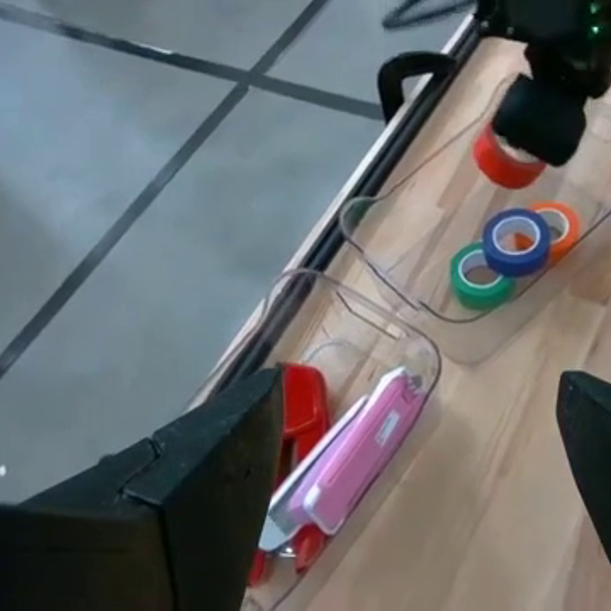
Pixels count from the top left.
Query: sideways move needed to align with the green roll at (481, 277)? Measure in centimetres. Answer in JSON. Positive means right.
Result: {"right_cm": 9.1}
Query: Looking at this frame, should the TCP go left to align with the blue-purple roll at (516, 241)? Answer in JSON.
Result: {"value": false}
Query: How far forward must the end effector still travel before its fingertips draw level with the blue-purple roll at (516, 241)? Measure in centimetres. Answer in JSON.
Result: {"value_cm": 41.2}
